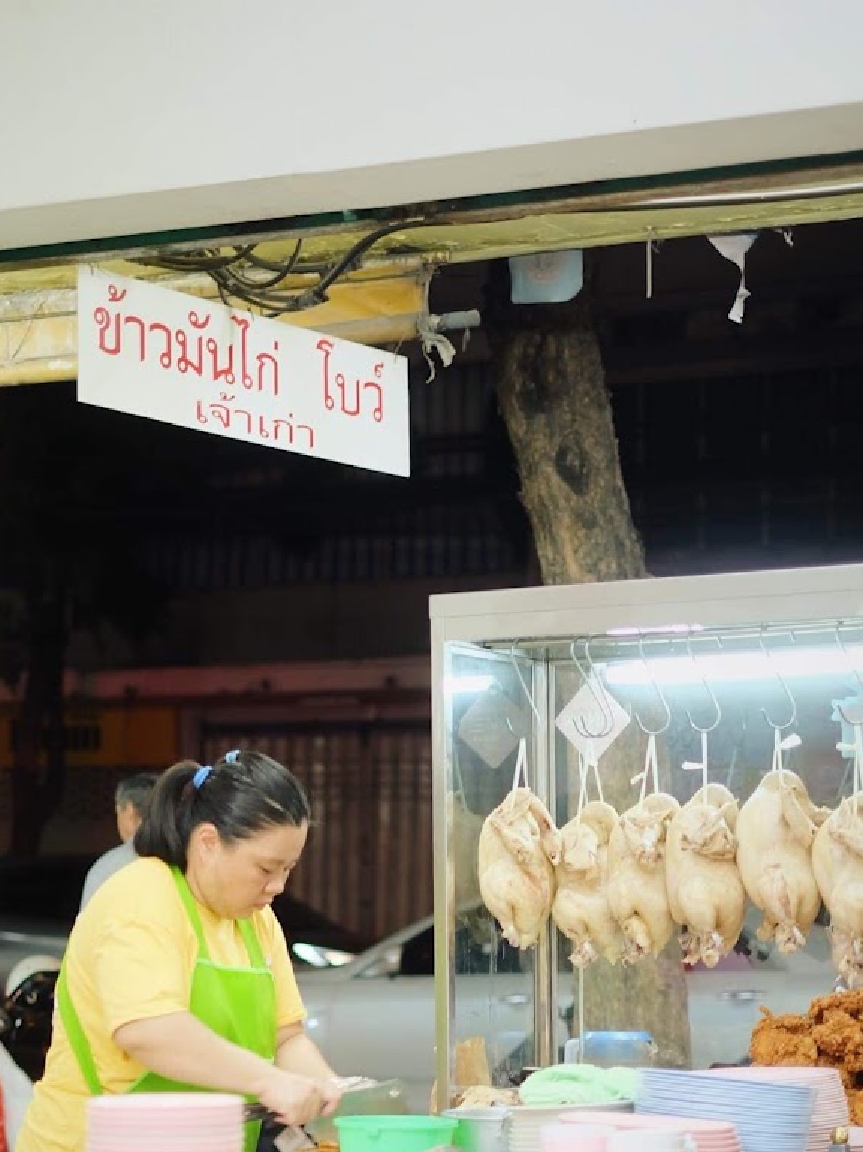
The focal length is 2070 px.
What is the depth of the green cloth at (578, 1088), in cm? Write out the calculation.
Edges: (519, 1086), (637, 1086)
Physical size ≈ 21.9 cm
Size in pixels = 637 − 519 = 118 px
Depth = focal length × physical size ÷ size in pixels = 2070 × 21.9 ÷ 118 = 384.2 cm
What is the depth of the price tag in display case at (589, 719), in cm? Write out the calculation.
Edges: (612, 695), (570, 745)
Physical size ≈ 14.5 cm
Size in pixels = √((612 − 570)² + (745 − 695)²) = 65 px
Depth = focal length × physical size ÷ size in pixels = 2070 × 14.5 ÷ 65 = 461.8 cm
